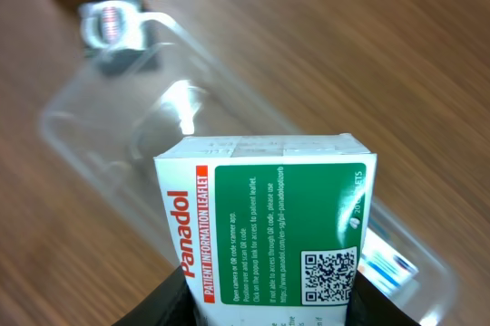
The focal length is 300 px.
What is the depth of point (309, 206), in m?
0.07
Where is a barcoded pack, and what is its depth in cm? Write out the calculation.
Location: (268, 194)
Endpoints: (172, 232), (365, 229)
Size in pixels = √((365 − 172)² + (232 − 229)²) = 193 px
Physical size ≈ 4.5 cm
Distance = focal length × physical size / size in pixels = 300 × 4.5 / 193 = 7.0 cm
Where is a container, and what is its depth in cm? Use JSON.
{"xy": [116, 118], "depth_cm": 31.9}
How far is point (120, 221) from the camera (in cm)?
30.8
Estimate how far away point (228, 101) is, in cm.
32.3
